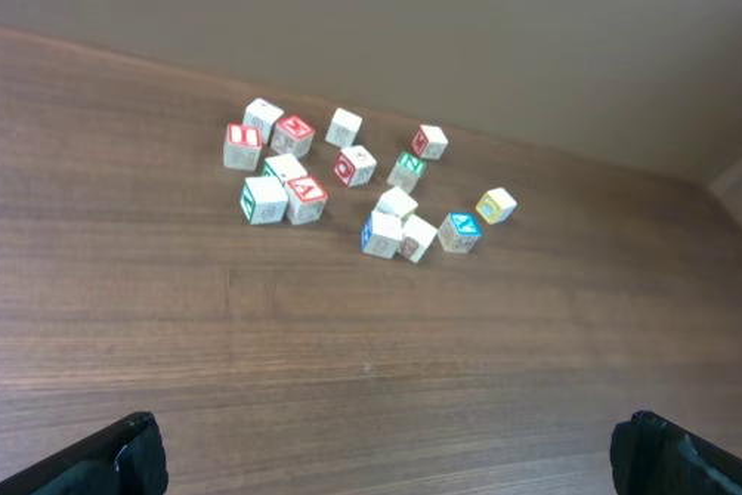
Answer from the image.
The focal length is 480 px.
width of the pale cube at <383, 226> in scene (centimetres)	4
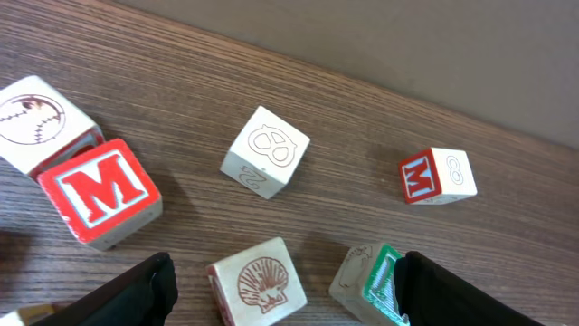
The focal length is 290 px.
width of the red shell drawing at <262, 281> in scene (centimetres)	2
